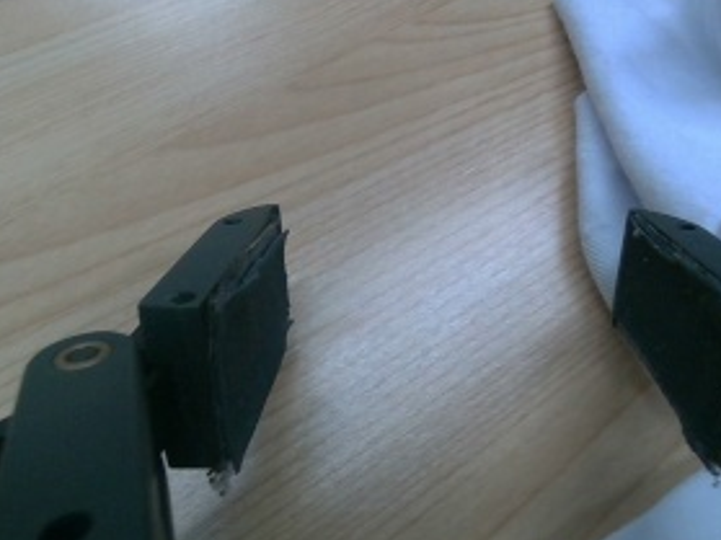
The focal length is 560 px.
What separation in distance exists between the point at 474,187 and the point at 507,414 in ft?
0.169

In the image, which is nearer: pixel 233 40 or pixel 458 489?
pixel 458 489

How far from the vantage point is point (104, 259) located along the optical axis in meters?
0.120

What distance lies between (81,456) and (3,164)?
0.098 meters

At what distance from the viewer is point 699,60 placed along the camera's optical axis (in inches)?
4.98

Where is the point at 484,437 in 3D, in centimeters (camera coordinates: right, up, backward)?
(2.4, -3.2, -10.5)

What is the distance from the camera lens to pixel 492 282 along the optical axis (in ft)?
0.386

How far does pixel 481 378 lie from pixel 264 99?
83 millimetres

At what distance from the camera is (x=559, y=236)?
12.2 cm

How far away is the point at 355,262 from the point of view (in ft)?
0.393

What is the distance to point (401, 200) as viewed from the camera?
0.126 metres

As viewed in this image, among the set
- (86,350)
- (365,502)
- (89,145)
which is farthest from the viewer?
(89,145)

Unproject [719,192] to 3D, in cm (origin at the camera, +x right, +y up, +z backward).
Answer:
(7.1, 1.5, -10.3)

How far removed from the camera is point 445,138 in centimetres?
13.2

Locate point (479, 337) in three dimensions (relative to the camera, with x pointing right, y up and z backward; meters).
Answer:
(0.024, -0.014, -0.113)

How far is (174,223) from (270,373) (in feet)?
0.154

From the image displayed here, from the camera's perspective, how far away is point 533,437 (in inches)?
4.13

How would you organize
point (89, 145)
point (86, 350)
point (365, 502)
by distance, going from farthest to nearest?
point (89, 145), point (365, 502), point (86, 350)

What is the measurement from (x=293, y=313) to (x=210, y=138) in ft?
0.157

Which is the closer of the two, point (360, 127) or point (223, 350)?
point (223, 350)

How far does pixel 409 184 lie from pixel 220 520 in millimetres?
77

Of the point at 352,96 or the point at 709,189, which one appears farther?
the point at 352,96

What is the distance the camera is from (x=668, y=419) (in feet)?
0.346
